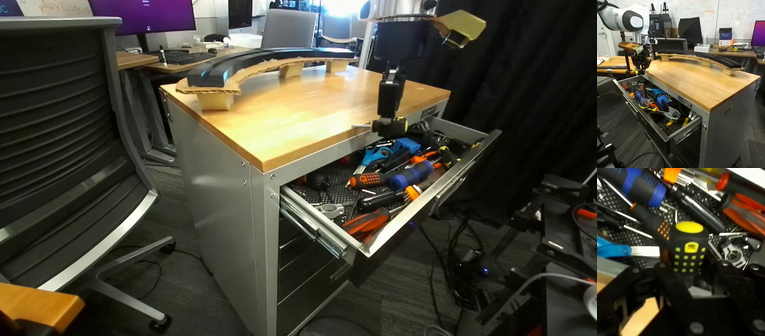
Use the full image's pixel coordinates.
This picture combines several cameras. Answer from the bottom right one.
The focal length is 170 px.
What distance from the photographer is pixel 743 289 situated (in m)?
0.094

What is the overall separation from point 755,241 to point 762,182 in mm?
111

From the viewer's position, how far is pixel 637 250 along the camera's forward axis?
27.6cm

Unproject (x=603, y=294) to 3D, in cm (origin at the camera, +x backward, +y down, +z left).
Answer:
(-8.9, 2.3, 4.2)

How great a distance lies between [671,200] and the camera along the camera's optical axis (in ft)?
0.883

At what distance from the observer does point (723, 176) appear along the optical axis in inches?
10.00

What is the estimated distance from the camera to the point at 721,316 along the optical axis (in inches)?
3.31

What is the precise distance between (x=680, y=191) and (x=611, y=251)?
0.137 meters

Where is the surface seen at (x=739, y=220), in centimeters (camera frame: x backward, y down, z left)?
(-29.4, -5.1, -9.3)

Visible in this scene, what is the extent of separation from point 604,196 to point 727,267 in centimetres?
21.1

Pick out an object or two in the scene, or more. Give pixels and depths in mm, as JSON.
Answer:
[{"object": "blue-and-black handle", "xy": [639, 187], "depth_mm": 225}]

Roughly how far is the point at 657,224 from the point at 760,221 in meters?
0.163

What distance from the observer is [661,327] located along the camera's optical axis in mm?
77

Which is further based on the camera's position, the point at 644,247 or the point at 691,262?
the point at 644,247

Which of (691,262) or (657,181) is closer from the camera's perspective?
(691,262)

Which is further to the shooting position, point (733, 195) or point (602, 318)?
point (733, 195)

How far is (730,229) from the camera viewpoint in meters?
0.314

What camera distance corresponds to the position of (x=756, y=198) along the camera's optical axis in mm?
267
